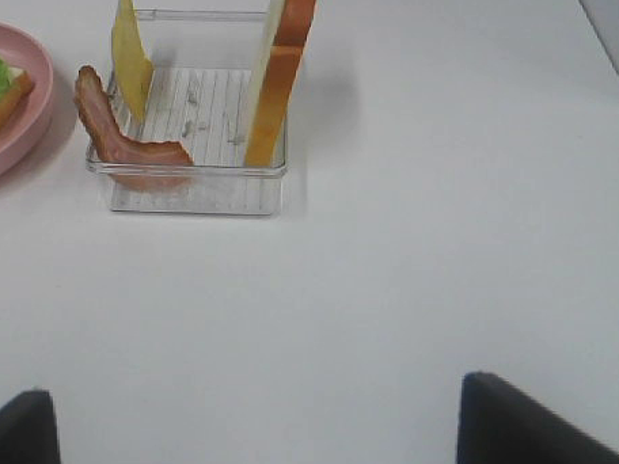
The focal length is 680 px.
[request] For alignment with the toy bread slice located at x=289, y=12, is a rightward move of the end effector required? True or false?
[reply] True
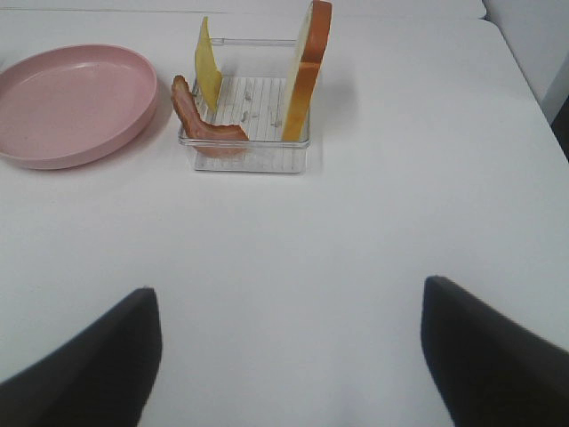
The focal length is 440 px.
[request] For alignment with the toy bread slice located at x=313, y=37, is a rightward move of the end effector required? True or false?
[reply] True
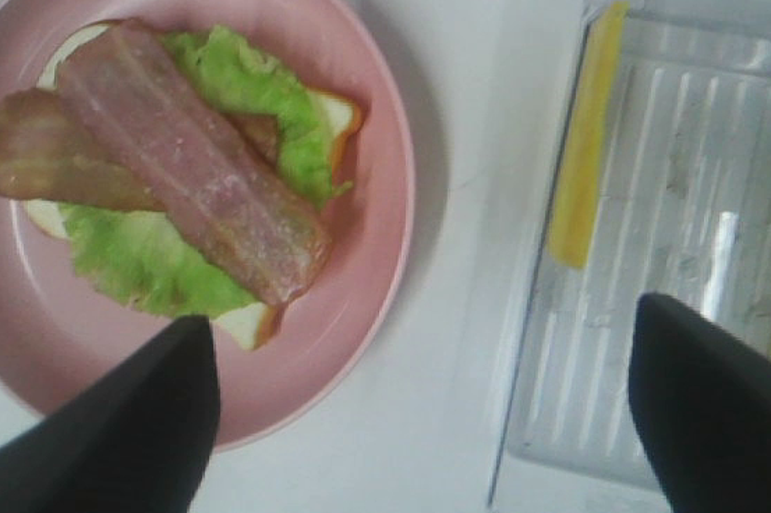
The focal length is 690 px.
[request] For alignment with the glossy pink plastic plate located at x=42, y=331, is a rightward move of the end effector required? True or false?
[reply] False
